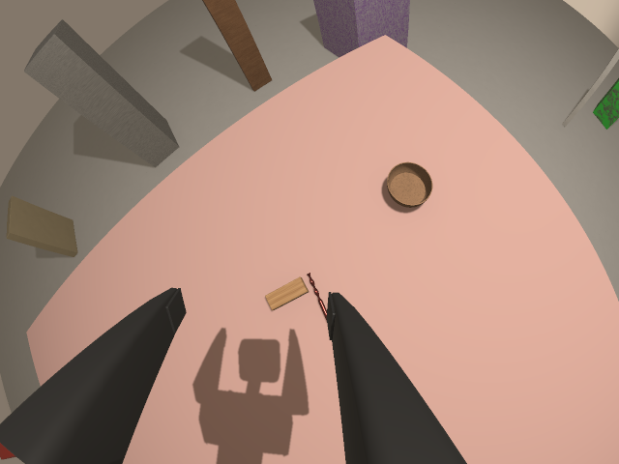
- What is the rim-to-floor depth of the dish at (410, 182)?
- 20 mm
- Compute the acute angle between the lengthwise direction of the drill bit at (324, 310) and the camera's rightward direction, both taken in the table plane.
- 66°
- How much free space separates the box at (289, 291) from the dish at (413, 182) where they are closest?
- 154 mm
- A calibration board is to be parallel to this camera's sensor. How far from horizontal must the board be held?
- 18°
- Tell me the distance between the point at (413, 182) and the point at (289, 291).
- 219 mm
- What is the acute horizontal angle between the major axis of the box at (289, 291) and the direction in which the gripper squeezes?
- 28°
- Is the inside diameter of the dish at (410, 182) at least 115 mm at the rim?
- no
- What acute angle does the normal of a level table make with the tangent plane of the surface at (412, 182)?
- 90°
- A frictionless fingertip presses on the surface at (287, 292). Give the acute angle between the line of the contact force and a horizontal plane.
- 90°
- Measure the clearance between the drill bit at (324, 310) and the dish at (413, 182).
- 141 mm
